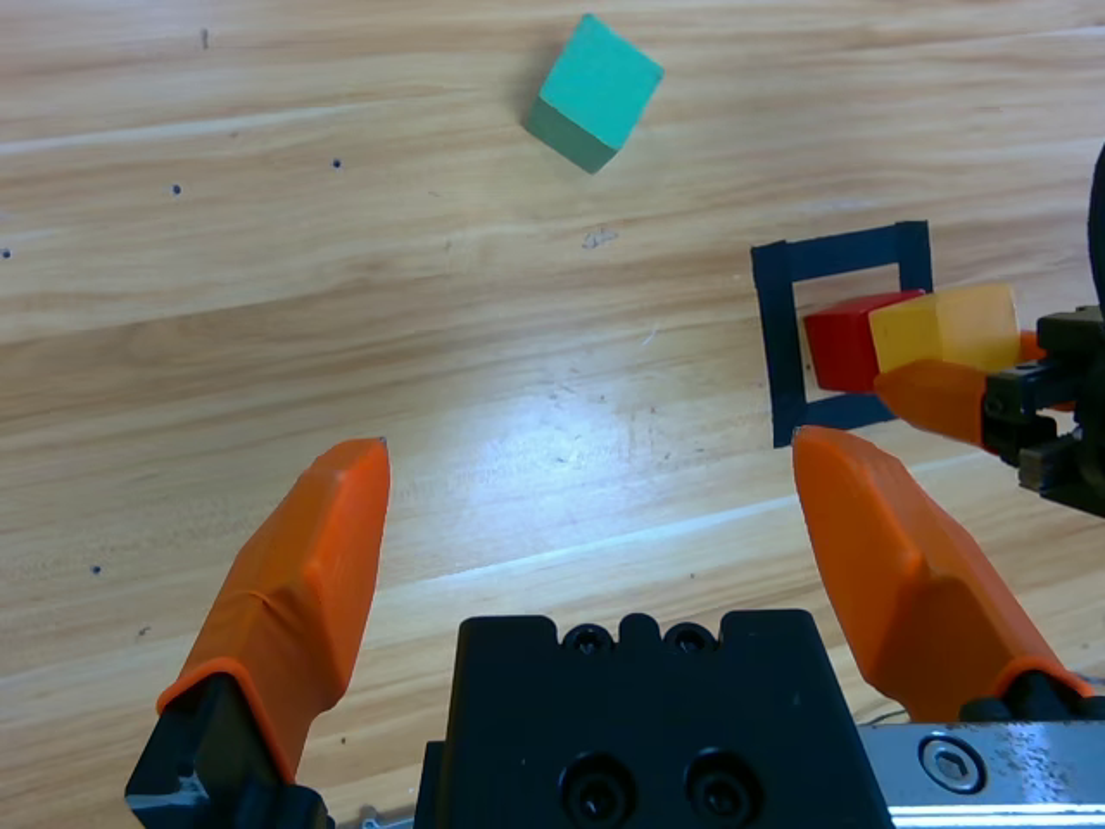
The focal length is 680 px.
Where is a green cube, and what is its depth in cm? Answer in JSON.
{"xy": [599, 85], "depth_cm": 27.5}
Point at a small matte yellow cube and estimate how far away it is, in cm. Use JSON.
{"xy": [964, 327], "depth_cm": 27.4}
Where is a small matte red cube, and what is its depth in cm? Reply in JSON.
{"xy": [838, 332], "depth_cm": 32.6}
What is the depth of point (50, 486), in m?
0.29
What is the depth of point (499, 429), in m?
0.32
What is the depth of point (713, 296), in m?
0.34
